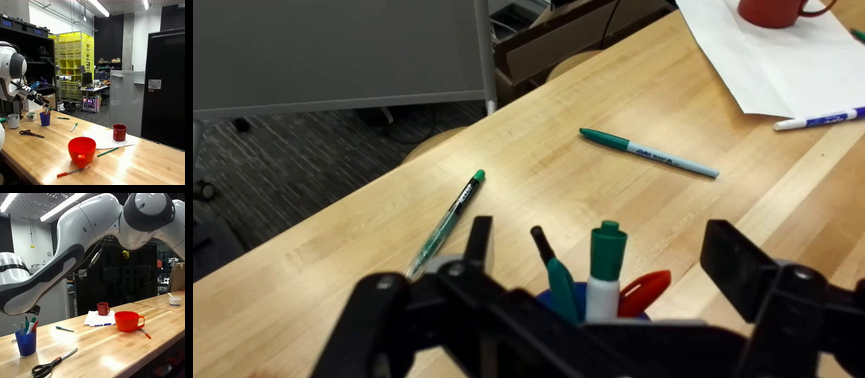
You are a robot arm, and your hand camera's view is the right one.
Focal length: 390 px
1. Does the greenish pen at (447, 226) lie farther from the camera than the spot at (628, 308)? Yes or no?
Yes.
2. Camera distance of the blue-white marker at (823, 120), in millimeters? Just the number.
419
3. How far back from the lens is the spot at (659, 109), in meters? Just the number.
0.448
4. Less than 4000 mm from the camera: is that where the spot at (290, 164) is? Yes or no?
Yes.
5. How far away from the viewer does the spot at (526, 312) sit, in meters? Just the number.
0.088
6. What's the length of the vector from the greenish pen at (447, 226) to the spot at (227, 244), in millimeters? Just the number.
1647
